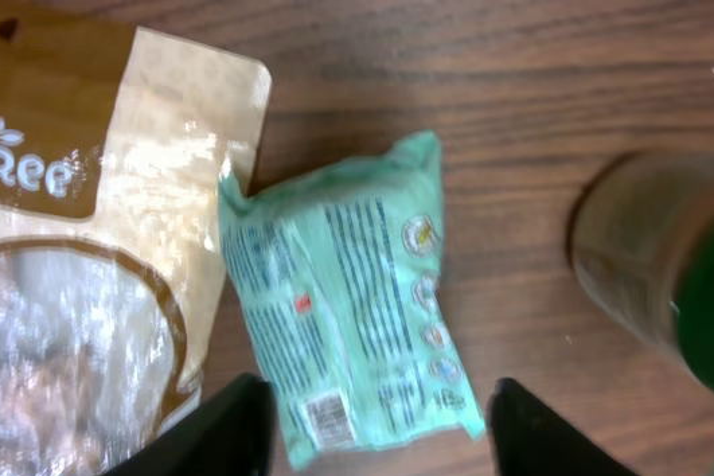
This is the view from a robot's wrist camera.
In the gripper's camera frame: up or down to point at the teal packet at (332, 240)? Answer: up
sideways offset the teal packet at (332, 240) vs gripper Answer: left by 1.3 centimeters
The teal packet at (332, 240): how far in front of the fingers, along the direction the hand points? Answer: 5.0 centimeters
